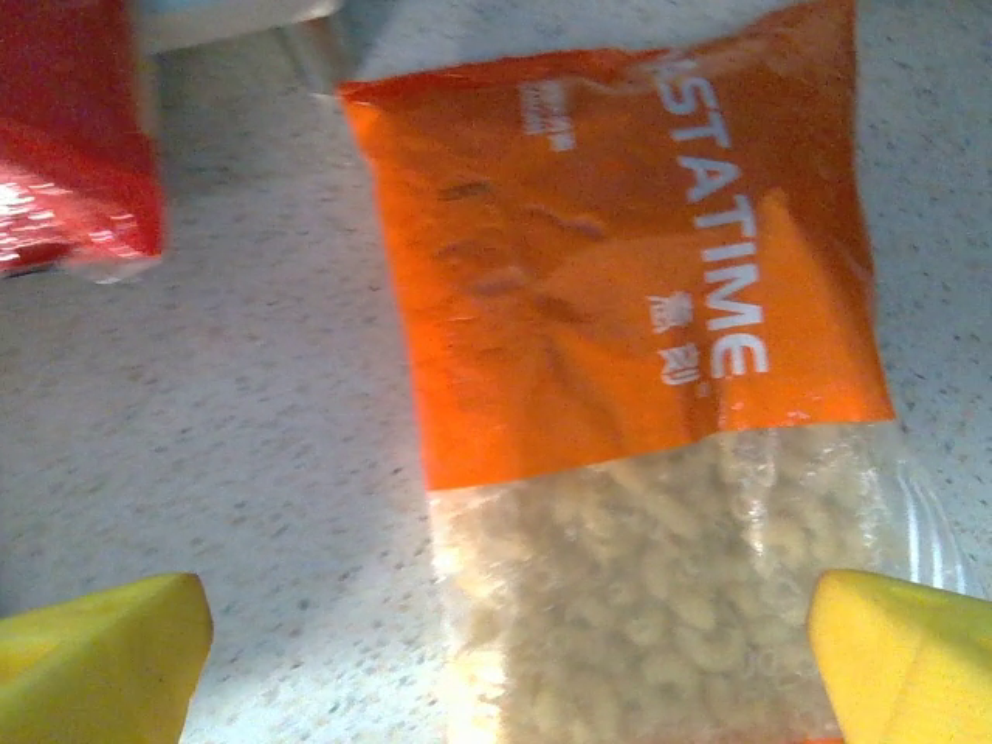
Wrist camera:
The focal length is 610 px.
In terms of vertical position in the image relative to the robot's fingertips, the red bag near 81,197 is further up.
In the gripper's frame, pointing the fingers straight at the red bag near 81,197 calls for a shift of 104 mm to the left and 47 mm up.
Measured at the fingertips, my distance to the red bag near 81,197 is 141 mm.
